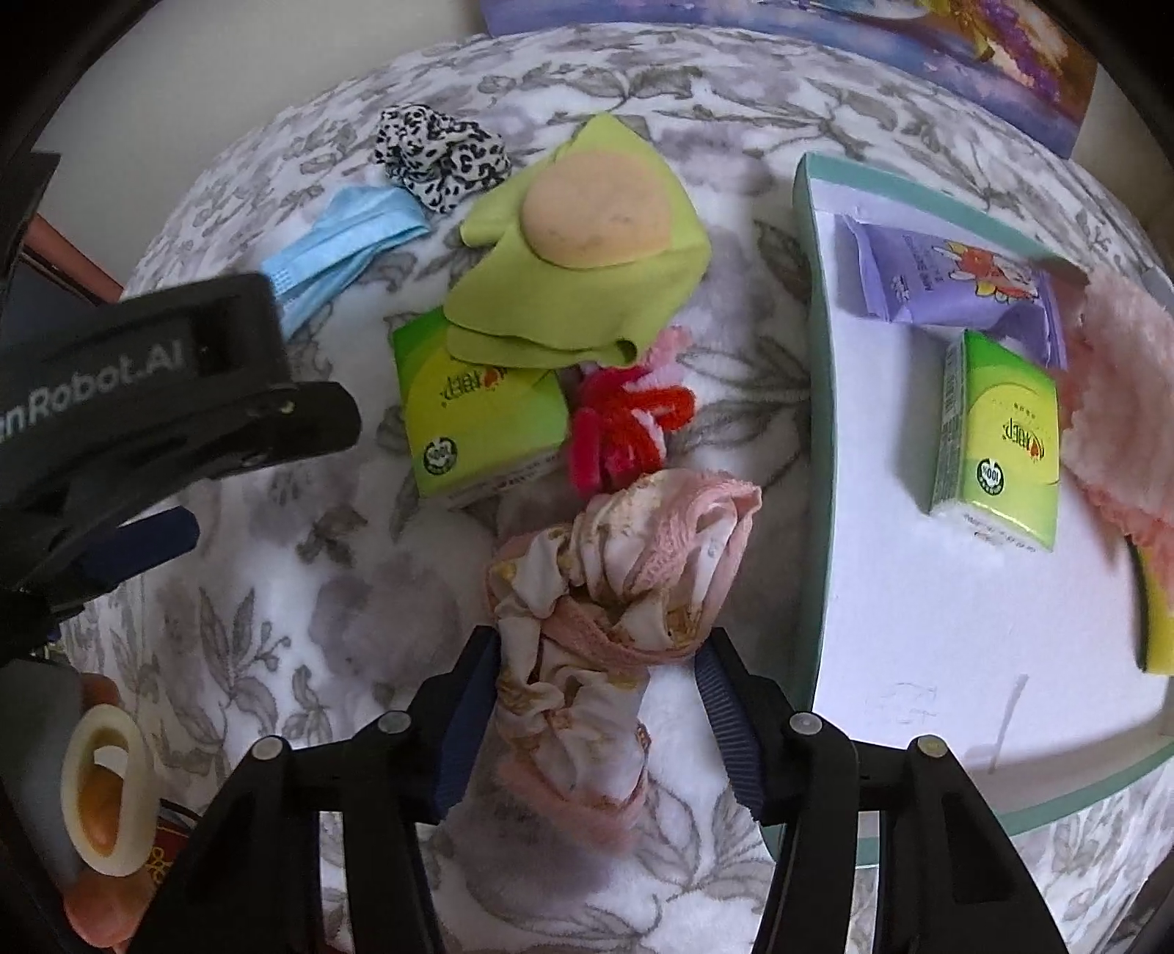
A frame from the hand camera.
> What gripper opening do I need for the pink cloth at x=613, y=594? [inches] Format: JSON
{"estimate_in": 1.9}
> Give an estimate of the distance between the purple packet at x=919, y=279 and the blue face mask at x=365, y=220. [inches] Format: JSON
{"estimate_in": 8.8}
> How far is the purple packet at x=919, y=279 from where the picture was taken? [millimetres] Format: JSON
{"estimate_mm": 112}
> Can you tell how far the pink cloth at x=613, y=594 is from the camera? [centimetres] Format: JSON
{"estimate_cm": 10.5}
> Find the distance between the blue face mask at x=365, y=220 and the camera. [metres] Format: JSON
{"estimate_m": 0.148}
